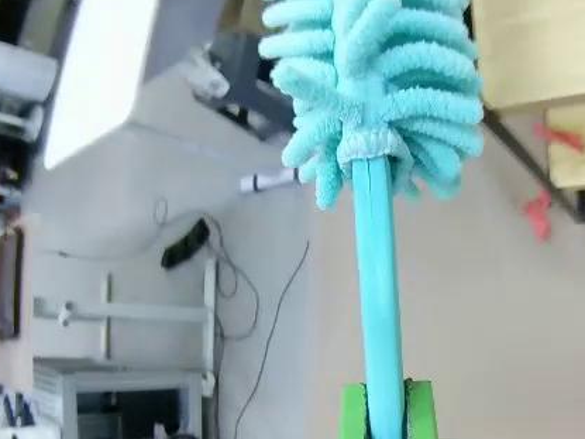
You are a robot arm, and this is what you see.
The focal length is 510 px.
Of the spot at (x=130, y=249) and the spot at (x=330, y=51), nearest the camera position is the spot at (x=330, y=51).
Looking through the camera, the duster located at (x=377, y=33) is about 0.12 m away.
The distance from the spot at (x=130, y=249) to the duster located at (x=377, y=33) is 2.83 m.
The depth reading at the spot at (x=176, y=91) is 2.77 m.
